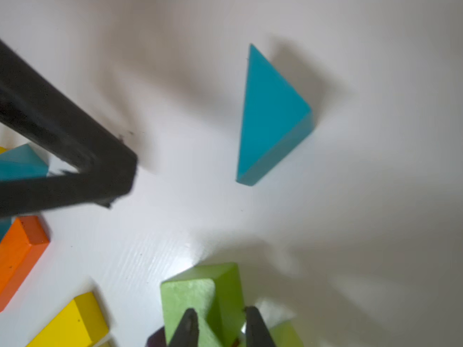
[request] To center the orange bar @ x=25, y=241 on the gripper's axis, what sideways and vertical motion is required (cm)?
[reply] It's 14.1 centimeters left and 2.2 centimeters down in the gripper's frame.
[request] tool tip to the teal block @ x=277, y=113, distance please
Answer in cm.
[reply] About 8.5 centimeters straight-line.
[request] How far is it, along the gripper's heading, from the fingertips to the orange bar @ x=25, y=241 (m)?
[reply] Approx. 0.077 meters.
